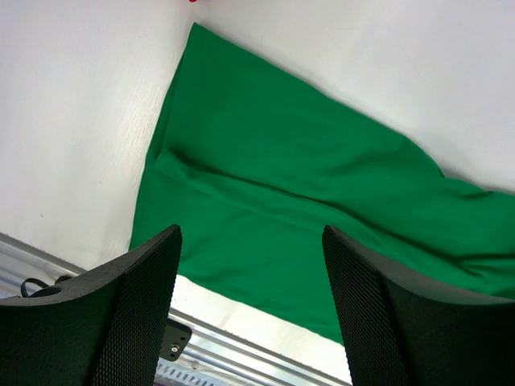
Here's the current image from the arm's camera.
Please say distance from gripper finger tip until the green cloth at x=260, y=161. [cm] No need to be exact.
20
